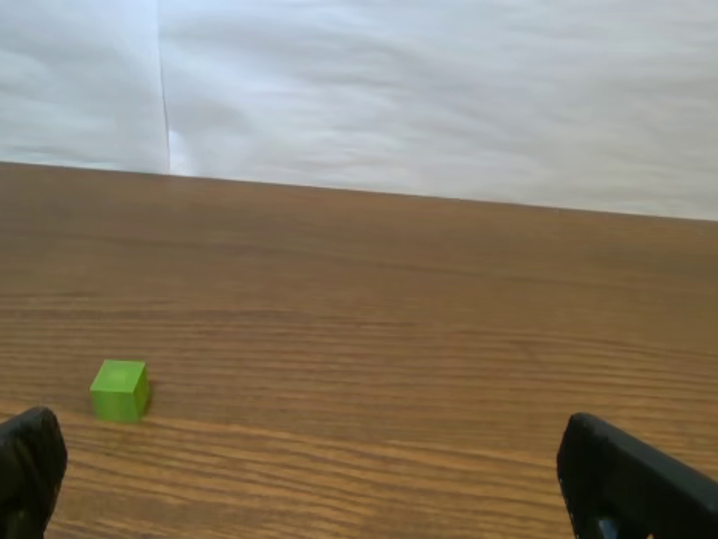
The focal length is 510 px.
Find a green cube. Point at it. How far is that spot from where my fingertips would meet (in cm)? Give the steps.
Where the fingertips would meet: pixel (310, 440), depth ≈ 9.9 cm
Green cube: pixel (121, 389), depth ≈ 30.4 cm
Forward = object depth - fingertip depth = 30.4 - 9.9 = 20.5 cm
Right of the fingertips ≈ -11.3 cm
Down from the fingertips ≈ 3.3 cm
Distance = √(forward² + right² + down²) = √(20.5² + (-11.3)² + 3.3²) = 23.6 cm
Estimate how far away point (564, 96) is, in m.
0.551
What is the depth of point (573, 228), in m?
0.581
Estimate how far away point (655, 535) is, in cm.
7.2
